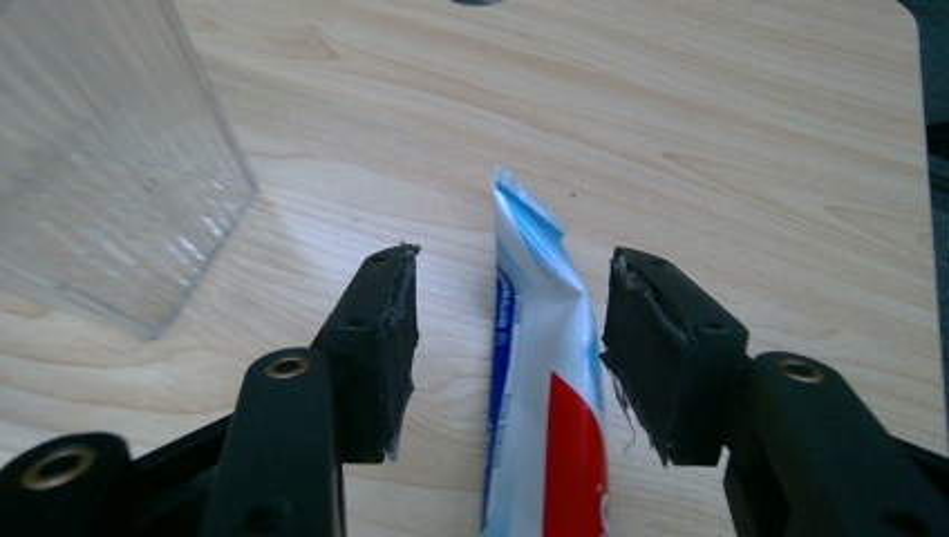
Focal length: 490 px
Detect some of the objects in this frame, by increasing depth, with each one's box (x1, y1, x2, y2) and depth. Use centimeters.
- white plastic packet: [481, 168, 609, 537]; 13.5 cm
- clear plastic container: [0, 0, 255, 338]; 13.9 cm

